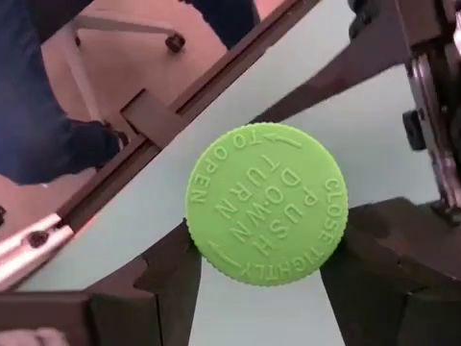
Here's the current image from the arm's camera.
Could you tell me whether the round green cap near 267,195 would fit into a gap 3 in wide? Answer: yes
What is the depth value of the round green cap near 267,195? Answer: It's about 82 mm away.
